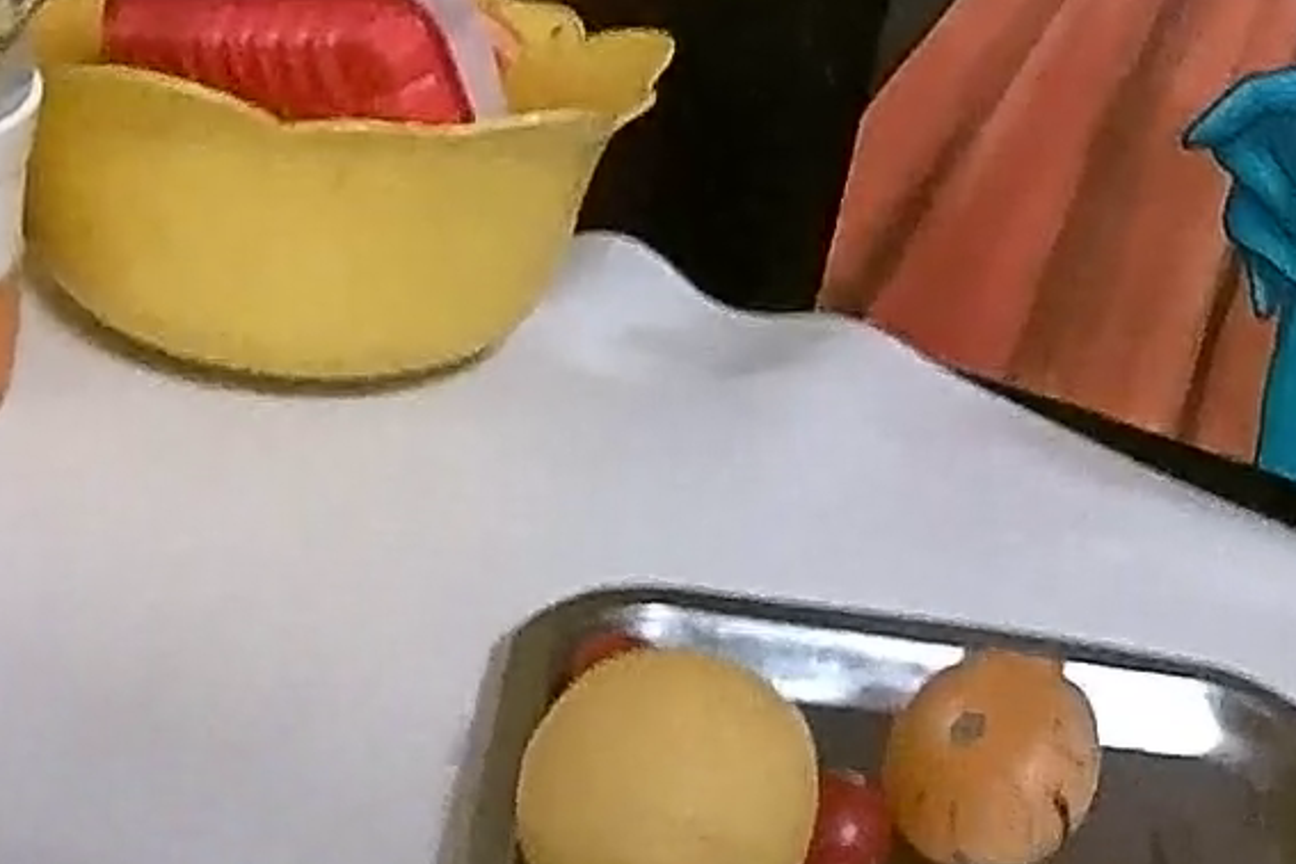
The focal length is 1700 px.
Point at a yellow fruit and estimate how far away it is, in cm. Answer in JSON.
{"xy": [661, 782], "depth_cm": 29.4}
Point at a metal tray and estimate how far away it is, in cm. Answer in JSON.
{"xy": [1233, 794], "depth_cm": 36.9}
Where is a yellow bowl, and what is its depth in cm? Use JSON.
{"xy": [232, 236], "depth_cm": 45.0}
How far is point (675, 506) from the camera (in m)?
0.480
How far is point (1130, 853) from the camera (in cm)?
35.0
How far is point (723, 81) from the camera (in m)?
0.820
